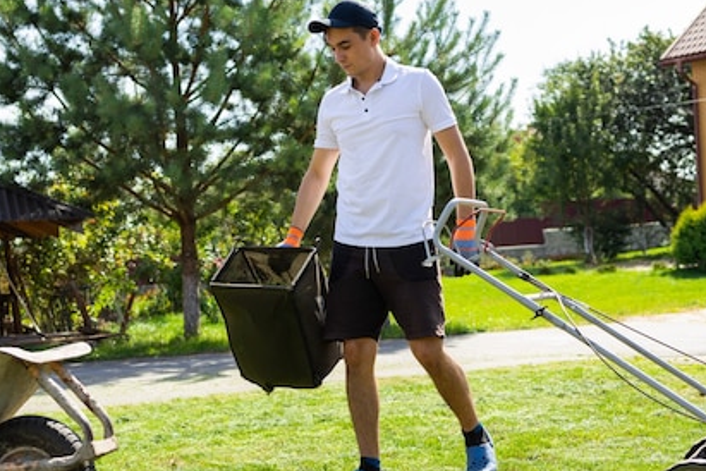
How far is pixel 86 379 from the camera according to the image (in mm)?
10020

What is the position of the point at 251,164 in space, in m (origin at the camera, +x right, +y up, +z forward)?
(-1.10, 0.77, 12.68)

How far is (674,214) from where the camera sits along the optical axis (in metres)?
35.3

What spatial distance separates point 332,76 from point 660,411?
293 inches

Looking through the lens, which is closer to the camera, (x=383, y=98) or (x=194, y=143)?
(x=383, y=98)

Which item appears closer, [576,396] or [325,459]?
[325,459]

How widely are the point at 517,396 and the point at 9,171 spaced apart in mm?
7763

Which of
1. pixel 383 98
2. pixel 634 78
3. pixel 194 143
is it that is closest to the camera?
pixel 383 98

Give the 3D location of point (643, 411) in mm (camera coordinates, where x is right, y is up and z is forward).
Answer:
(1551, -942, 6345)

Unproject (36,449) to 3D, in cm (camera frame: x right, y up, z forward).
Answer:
(-109, -74, 400)

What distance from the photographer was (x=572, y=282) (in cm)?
2128

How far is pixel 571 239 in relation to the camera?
112ft

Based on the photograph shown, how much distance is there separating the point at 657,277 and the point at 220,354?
10921 millimetres

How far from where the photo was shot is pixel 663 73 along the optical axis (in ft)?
115

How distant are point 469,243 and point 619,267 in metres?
22.0

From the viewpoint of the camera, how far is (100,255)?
1498 centimetres

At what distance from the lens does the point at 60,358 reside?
3898 millimetres

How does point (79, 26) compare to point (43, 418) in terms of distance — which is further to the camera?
point (79, 26)

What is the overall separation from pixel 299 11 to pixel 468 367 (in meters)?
5.28

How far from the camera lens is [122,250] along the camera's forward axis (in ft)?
50.1

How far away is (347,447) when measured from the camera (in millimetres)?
5691

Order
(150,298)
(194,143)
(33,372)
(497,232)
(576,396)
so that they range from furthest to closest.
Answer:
(497,232), (150,298), (194,143), (576,396), (33,372)

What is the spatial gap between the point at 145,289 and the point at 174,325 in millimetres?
2455
